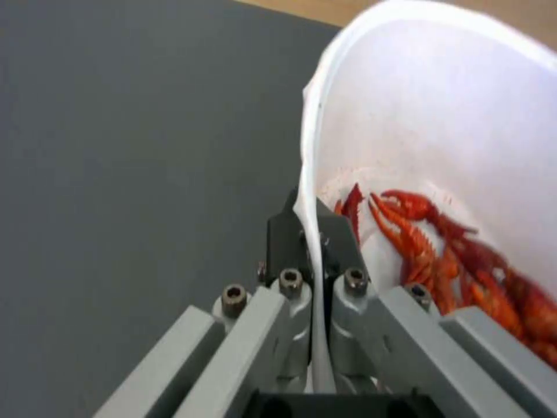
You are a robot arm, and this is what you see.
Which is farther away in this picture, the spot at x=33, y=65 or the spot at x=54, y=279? the spot at x=33, y=65
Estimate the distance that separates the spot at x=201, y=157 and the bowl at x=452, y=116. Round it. approximately 0.19 m
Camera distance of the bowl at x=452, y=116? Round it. approximately 0.20 m
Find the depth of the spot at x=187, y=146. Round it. approximately 0.22 m
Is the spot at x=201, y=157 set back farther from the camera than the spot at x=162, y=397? yes
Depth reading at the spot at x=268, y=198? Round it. approximately 0.22 m
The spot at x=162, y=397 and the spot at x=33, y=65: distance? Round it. approximately 0.26 m
